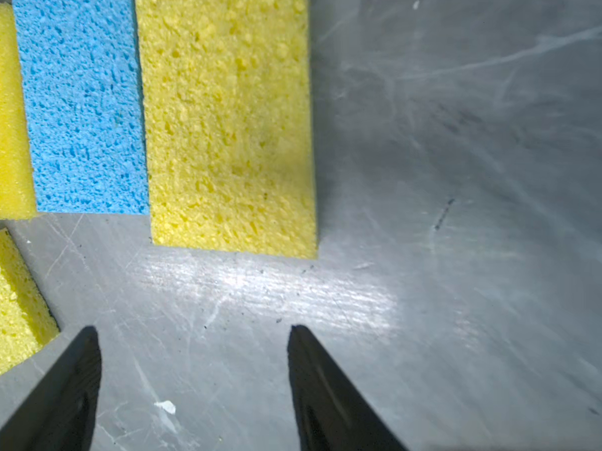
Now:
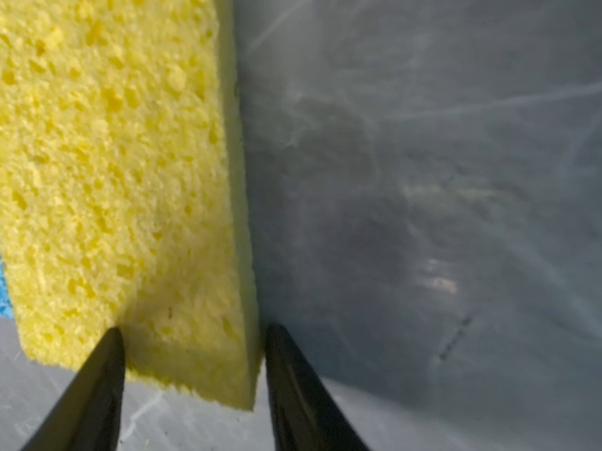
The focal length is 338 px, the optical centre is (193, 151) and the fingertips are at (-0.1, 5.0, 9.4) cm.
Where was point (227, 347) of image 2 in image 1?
[302, 215]
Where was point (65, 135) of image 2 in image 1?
[208, 86]
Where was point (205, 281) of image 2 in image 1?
[290, 172]
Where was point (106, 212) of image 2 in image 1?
[228, 133]
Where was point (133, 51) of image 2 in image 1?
[257, 36]
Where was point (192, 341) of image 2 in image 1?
[278, 214]
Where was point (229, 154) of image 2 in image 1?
[311, 92]
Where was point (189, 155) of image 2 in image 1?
[287, 93]
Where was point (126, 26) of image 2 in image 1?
[255, 23]
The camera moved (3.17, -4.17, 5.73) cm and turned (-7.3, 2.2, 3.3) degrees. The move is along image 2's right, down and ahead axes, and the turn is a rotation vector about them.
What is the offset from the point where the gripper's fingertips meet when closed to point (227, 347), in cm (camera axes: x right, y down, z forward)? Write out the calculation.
Same point in image 1: (302, 215)
Lens distortion: small
With the camera's turn undone = (302, 215) rotated by (7.3, -2.2, -3.3) degrees = (289, 165)
Disparity in y = 165 - 347 = -182 px
Pixels from centre = 165 - 151 = 14 px
Depth = (focal length × move down - pixels from centre × move ahead) / disparity = (338 × (-4.17) - 14 × 5.73) / (-182) = (-1409.46 - 80.22) / (-182) = -1489.68 / (-182) = 8.2 cm
Right of the camera ≈ 0.8 cm
Down from the camera ≈ 4.5 cm
From the fingertips = (right, down, depth) - fingertips = (0.8, 4.5, 8.2) - (-0.1, 5.0, 9.4) = (0.9, -0.5, -1.2) cm
Would closing now pinch that exact spot? maybe
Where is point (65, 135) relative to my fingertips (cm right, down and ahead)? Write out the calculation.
Same point in image 1: (208, 86)
Lens distortion: small
With the camera's turn undone = (208, 86) rotated by (7.3, -2.2, -3.3) degrees = (190, 40)
Disparity in x = 190 - 65 = 125 px
Pixels from centre = 190 - 193 = -3 px
Depth = (focal length × move right - pixels from centre × move ahead) / disparity = (338 × 3.17 - (-3) × 5.73) / 125 = (1071.46 - (-17.19)) / 125 = 1088.65 / 125 = 8.7 cm
Right of the camera = (x - centre x) × depth / focal length = (65 - 193) × 8.7 / 338 = -3.3 cm
Down from the camera = (y - centre y) × depth / focal length = (135 - 151) × 8.7 / 338 = -0.4 cm
From the fingertips = (right, down, depth) - fingertips = (-3.3, -0.4, 8.7) - (-0.1, 5.0, 9.4) = (-3.2, -5.4, -0.7) cm
Would closing now pinch that exact spot? no
